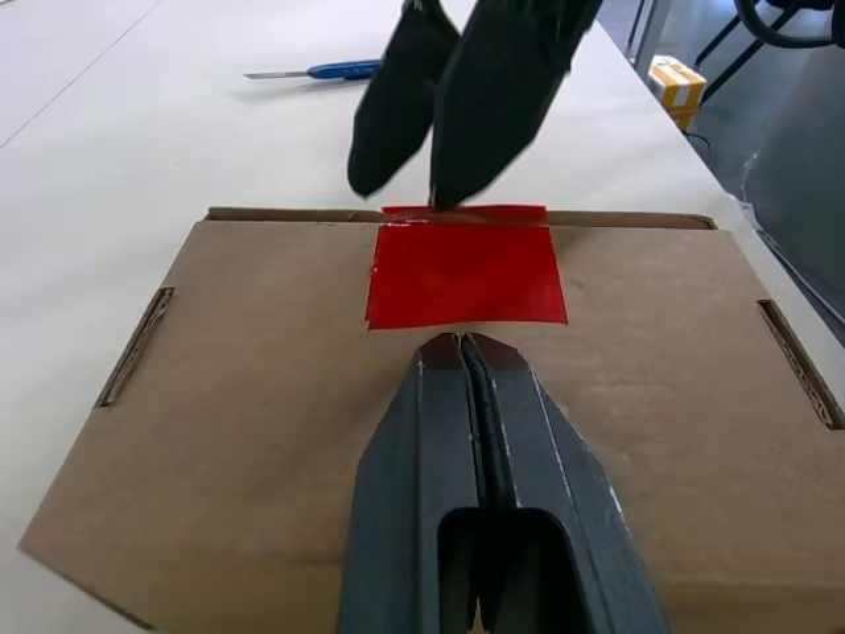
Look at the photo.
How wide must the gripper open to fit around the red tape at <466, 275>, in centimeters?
It's about 4.5 cm across.
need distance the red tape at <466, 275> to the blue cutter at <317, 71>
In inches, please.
Around 13.0 in.
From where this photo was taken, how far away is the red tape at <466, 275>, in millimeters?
121 mm or so.
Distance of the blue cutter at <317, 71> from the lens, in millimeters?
Around 386 mm.
